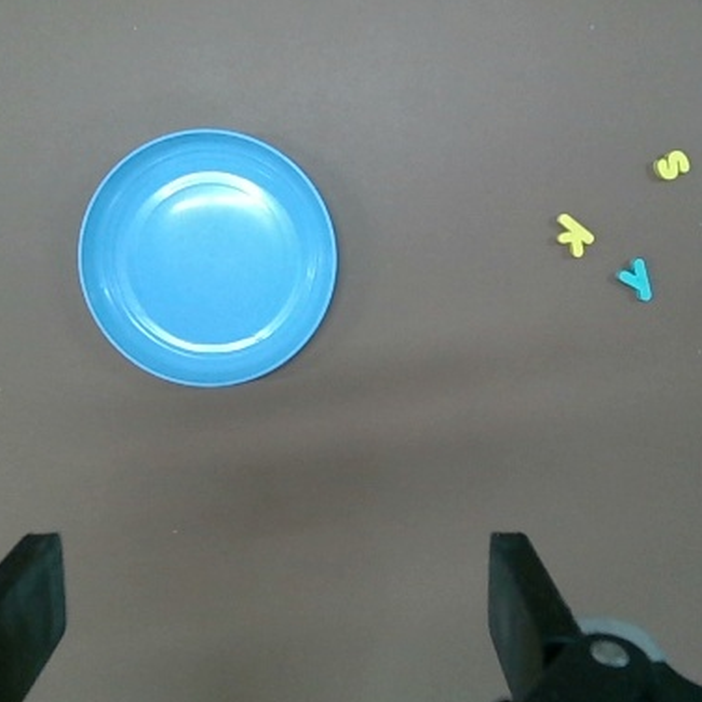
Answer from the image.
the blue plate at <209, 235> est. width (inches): 8
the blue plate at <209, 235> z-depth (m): 0.57
